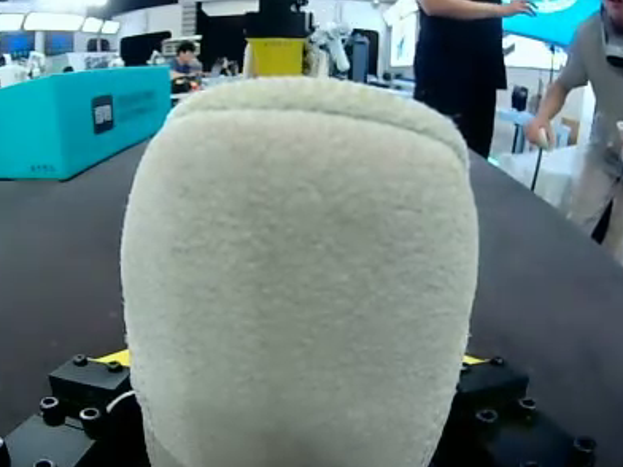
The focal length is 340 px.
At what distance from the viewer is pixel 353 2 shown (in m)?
4.65

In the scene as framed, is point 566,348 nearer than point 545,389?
No

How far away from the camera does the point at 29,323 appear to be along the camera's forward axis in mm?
140

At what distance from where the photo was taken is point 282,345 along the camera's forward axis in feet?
0.15

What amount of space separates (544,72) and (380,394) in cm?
382.1

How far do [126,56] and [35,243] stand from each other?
4.66 metres

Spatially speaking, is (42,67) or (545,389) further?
(42,67)

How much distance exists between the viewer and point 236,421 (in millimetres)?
46

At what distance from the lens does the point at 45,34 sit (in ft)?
11.00

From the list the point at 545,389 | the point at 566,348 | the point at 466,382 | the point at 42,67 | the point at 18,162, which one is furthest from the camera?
the point at 42,67

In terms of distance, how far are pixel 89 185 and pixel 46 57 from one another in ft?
18.37

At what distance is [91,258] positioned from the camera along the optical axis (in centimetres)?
20.9

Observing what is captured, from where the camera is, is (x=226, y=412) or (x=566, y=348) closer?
(x=226, y=412)

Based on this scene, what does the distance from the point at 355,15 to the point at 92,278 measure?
19.570ft

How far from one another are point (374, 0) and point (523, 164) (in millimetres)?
4575

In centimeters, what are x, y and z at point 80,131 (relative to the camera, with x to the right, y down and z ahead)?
(-30.8, -13.4, 35.7)

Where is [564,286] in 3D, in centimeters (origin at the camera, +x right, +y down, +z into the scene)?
(20.2, 4.5, 21.0)

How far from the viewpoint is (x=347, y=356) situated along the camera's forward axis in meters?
0.05

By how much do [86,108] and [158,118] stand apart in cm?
23.5

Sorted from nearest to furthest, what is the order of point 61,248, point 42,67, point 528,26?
point 61,248 < point 528,26 < point 42,67

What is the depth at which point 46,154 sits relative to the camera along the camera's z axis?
326mm

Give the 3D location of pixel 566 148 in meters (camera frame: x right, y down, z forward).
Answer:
(1.587, -0.490, 1.589)

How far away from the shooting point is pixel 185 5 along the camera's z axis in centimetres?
393.4
